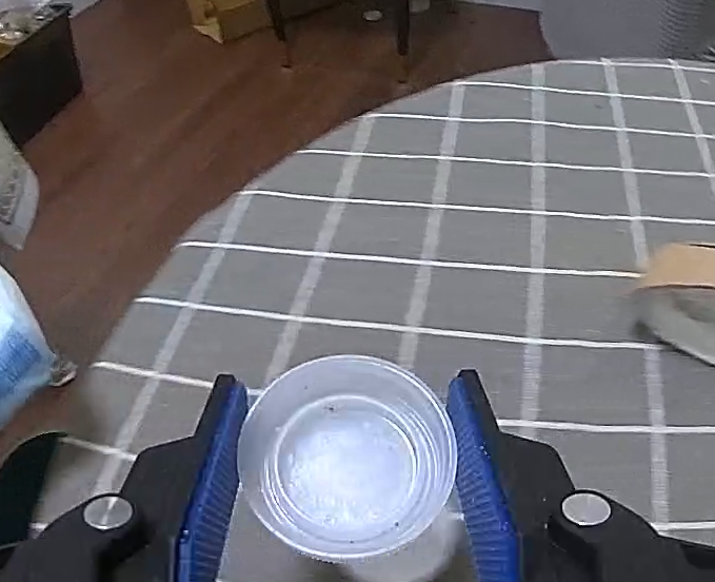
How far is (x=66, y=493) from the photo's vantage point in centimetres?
18.4

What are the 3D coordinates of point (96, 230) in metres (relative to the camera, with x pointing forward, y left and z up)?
(1.106, 0.474, 0.103)

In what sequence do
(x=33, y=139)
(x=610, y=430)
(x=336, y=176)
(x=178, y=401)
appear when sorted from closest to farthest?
(x=610, y=430) < (x=178, y=401) < (x=336, y=176) < (x=33, y=139)

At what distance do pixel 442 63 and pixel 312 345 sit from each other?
128.3 centimetres

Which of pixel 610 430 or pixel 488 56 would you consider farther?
pixel 488 56

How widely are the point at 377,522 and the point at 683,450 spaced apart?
0.111m

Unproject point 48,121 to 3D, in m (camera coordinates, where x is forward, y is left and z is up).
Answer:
(1.421, 0.759, 0.401)

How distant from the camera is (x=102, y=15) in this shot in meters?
1.906

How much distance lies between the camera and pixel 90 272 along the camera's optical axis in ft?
3.383

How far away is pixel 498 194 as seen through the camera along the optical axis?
26.1cm

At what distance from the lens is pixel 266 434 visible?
0.125 metres

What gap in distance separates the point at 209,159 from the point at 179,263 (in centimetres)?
101.5

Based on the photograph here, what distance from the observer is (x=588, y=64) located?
0.326 metres

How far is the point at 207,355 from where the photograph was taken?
218mm

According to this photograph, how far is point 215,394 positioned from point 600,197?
0.198 metres

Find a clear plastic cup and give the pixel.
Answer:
(348, 474)

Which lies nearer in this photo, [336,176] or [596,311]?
[596,311]

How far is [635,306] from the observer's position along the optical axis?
213 millimetres
